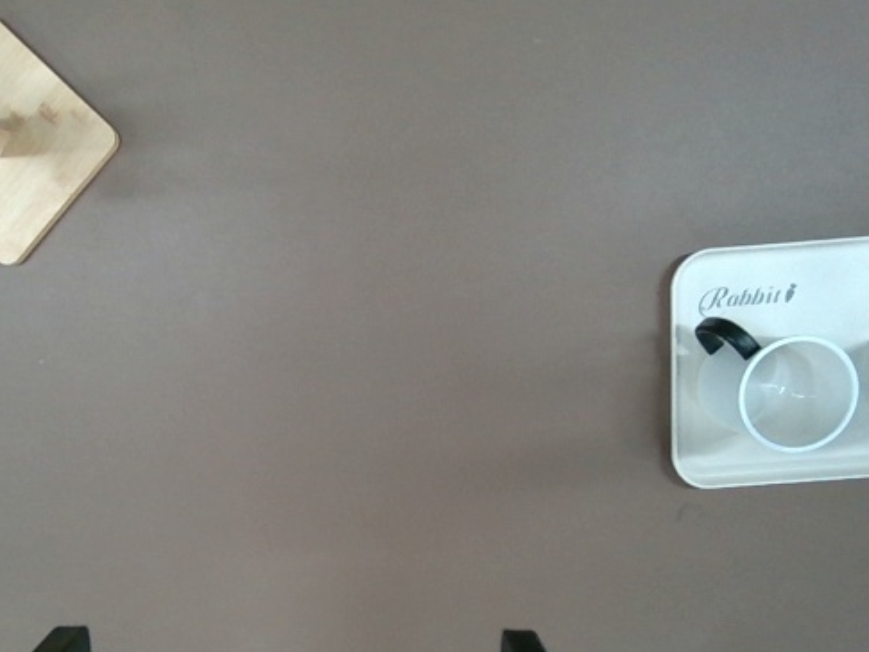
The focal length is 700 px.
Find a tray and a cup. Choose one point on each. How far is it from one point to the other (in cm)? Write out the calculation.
Tray: pixel (837, 291), depth ≈ 62.6 cm
Cup: pixel (789, 393), depth ≈ 63.4 cm
Gap across the image ≈ 10.1 cm
Depth gap = 63.4 - 62.6 = 0.8 cm
Total distance = √(gap across the image² + depth gap²) = √(10.1² + 0.8²) = 10.1 cm
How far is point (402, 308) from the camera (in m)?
0.641
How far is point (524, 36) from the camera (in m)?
0.602
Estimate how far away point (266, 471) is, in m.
0.668
